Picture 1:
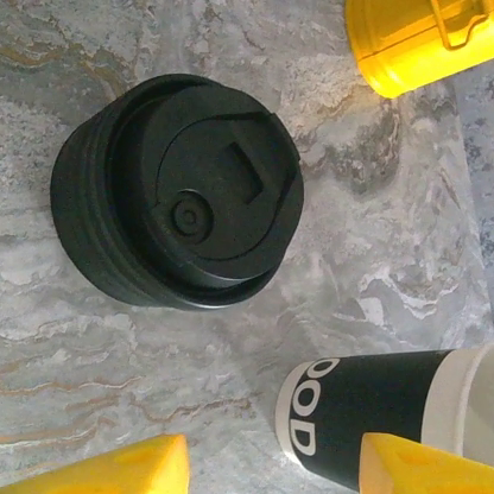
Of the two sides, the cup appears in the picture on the right.
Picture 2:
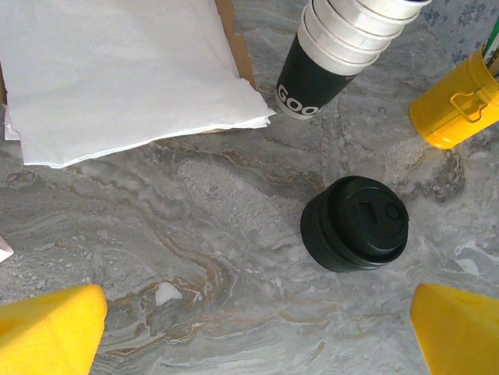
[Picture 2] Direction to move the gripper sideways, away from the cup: left.
